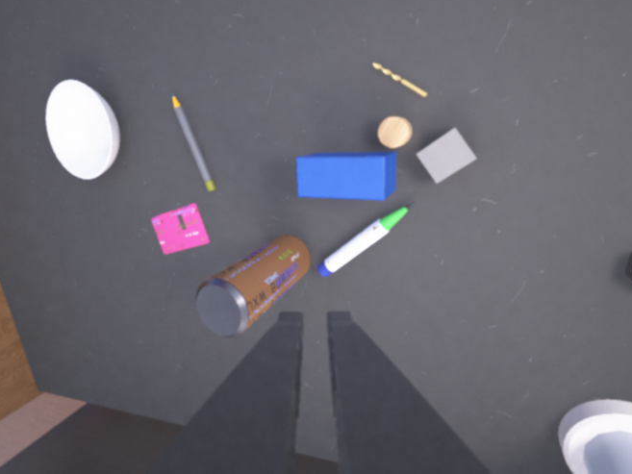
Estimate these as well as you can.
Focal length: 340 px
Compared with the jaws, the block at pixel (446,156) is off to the right.
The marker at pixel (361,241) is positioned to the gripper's right.
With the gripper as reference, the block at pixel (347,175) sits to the right.
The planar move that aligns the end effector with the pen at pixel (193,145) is 0.14 m to the left and 0.07 m up.
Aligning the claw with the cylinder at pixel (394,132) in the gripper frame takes 0.07 m to the right and 0.08 m up.
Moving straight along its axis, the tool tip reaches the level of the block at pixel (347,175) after 0.19 m.
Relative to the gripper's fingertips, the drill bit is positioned 0.08 m to the right, 0.12 m up and 0.22 m forward.
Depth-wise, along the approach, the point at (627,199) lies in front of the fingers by 0.16 m.
